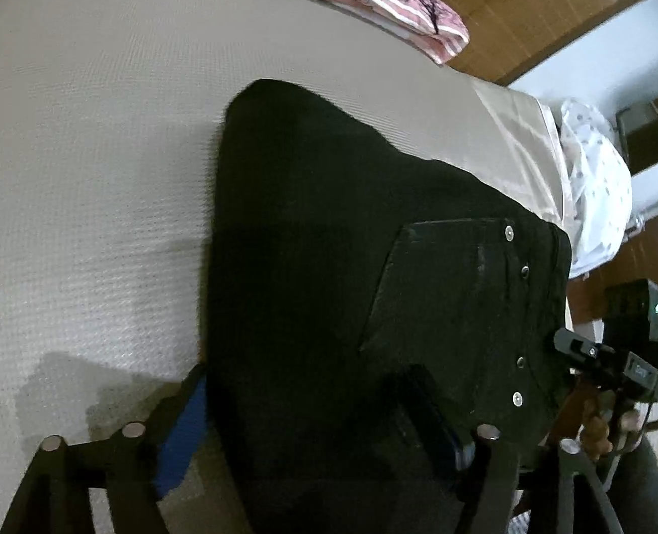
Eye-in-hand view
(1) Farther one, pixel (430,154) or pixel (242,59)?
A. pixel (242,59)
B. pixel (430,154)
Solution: B
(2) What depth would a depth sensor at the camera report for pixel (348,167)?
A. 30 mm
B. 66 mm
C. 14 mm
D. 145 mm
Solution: D
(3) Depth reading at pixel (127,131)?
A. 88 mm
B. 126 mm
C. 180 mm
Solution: B
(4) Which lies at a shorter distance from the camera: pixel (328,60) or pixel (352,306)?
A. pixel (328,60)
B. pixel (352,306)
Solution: B
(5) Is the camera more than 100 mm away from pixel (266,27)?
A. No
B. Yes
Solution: B
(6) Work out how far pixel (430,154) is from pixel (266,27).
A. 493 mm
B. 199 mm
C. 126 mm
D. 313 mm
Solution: B
